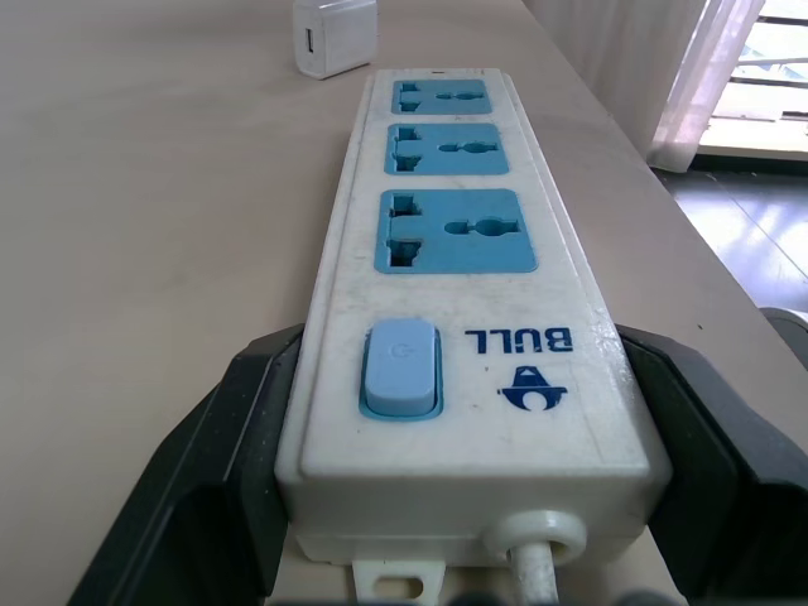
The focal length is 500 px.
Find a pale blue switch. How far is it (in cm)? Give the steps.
Position in the image: (399, 369)
Edges: (365, 367), (434, 367)
Span in pixels = 434 - 365 = 69 px
Physical span ≈ 1.0 cm
Depth = focal length * physical span / span in pixels = 500 * 1.0 / 69 = 7.2 cm
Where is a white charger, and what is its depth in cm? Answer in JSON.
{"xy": [335, 30], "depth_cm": 24.5}
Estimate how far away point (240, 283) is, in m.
0.137
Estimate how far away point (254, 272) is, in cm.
14.1
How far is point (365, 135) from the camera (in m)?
0.148
